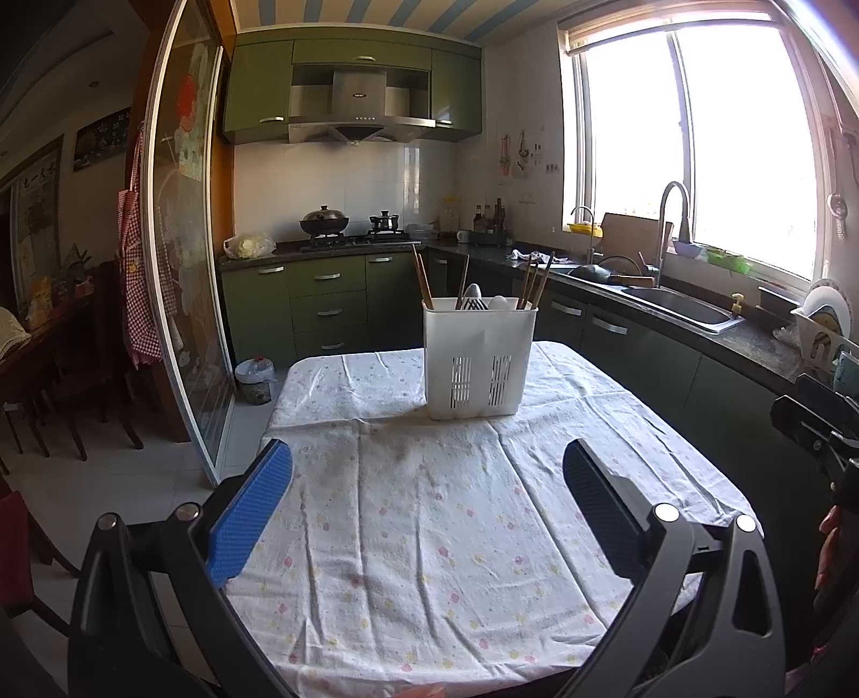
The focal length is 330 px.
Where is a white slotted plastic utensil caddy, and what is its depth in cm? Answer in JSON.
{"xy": [480, 358], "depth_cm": 41.5}
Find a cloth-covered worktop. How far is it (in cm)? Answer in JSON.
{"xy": [429, 537], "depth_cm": 27.3}
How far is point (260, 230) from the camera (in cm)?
202.3
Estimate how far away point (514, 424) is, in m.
0.43
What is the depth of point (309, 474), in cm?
34.1
